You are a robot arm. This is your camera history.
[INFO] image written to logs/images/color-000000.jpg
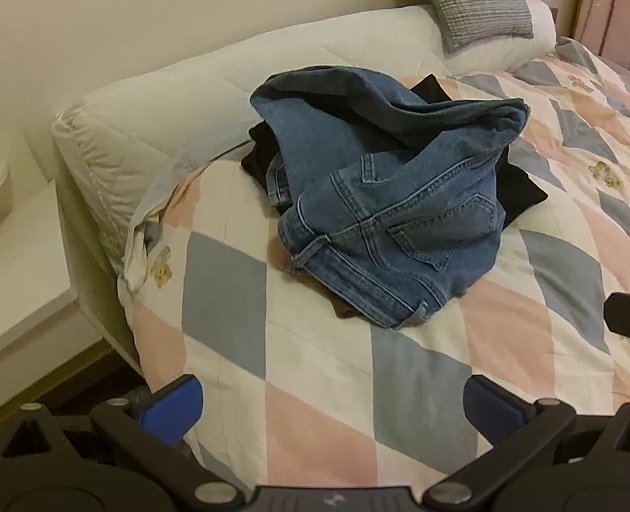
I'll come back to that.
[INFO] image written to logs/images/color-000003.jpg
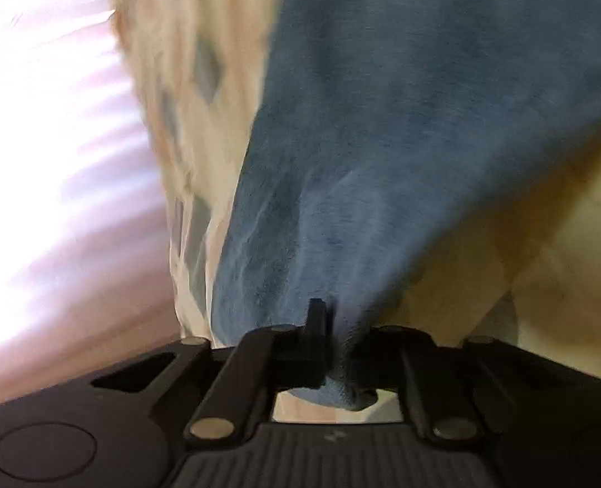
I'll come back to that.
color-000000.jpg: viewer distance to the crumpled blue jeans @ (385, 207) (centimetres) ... 40.1
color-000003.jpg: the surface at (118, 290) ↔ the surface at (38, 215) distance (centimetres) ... 46.2
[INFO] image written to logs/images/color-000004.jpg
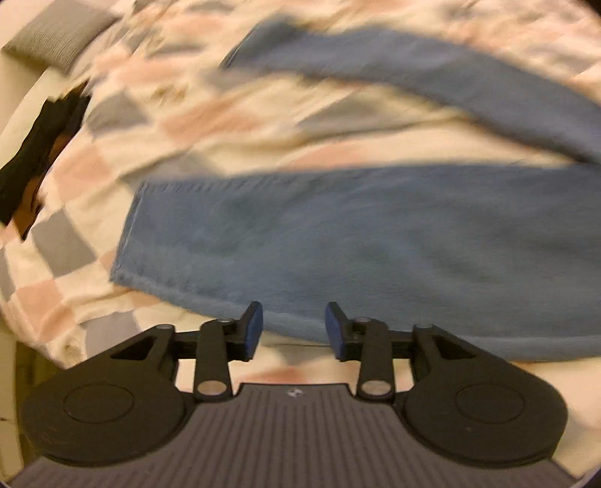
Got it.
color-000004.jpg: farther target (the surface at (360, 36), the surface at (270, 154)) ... surface at (360, 36)
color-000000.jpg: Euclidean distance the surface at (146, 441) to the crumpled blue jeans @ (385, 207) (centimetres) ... 35.6
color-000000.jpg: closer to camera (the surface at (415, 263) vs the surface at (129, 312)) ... surface at (415, 263)
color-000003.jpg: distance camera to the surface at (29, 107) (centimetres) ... 131.6
